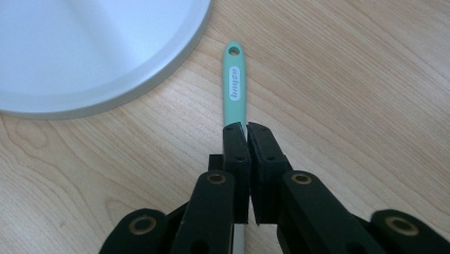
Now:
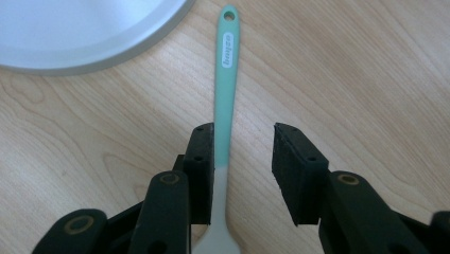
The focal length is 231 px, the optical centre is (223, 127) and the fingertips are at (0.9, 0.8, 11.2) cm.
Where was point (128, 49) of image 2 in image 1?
[135, 88]
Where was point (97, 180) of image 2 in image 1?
[98, 230]
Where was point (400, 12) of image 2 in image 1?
[404, 36]
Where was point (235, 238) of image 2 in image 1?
out of view
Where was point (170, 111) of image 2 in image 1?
[177, 149]
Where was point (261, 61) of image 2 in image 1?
[270, 93]
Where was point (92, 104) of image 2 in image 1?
[97, 146]
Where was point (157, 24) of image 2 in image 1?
[163, 63]
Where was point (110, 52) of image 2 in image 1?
[117, 92]
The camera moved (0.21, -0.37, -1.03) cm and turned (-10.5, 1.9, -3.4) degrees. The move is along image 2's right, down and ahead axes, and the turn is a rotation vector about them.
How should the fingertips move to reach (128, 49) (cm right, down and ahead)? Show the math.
Same point in image 1: (135, 88)
Lens distortion: small
With the camera's turn undone = (135, 88) rotated by (10.5, -1.9, 3.4) degrees = (125, 36)
Disparity in y = 36 - 49 = -13 px
Pixels from centre = 36 - 127 = -91 px
Depth = (focal length * move down - pixels from centre * move ahead) / disparity = (231 * (-0.37) - (-91) * (-1.03)) / (-13) = (-85.47 - 93.73) / (-13) = -179.2 / (-13) = 13.8 cm
Right of the camera = (x - centre x) * depth / focal length = (128 - 223) * 13.8 / 231 = -5.7 cm
Down from the camera = (y - centre y) * depth / focal length = (49 - 127) * 13.8 / 231 = -4.7 cm
From the fingertips = (right, down, depth) - fingertips = (-5.7, -4.7, 13.8) - (0.9, 0.8, 11.2) = (-6.6, -5.5, 2.6) cm
Between the fingers? no
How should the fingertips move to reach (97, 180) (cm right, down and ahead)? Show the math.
Same point in image 1: (98, 230)
Lens distortion: small
With the camera's turn undone = (98, 230) rotated by (10.5, -1.9, 3.4) degrees = (91, 177)
Disparity in x = 91 - 97 = -6 px, too small to triangulate
Depth by eye ≈ 14.7 cm
Right of the camera = (x - centre x) * depth / focal length = (97 - 223) * 14.7 / 231 = -8.0 cm
Down from the camera = (y - centre y) * depth / focal length = (180 - 127) * 14.7 / 231 = 3.4 cm
From the fingertips = (right, down, depth) - fingertips = (-8.0, 3.4, 14.7) - (0.9, 0.8, 11.2) = (-8.9, 2.6, 3.5) cm
Between the fingers? no
